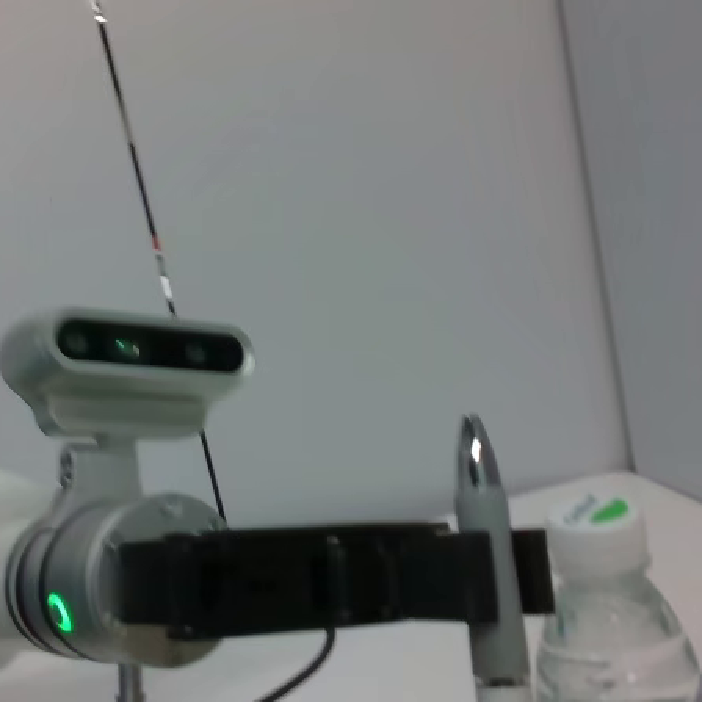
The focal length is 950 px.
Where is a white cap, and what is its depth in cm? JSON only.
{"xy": [594, 531], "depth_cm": 31.1}
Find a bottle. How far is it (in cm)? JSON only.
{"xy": [619, 688], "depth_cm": 31.6}
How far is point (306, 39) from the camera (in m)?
0.726
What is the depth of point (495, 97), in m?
0.746
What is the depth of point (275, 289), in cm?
76.4
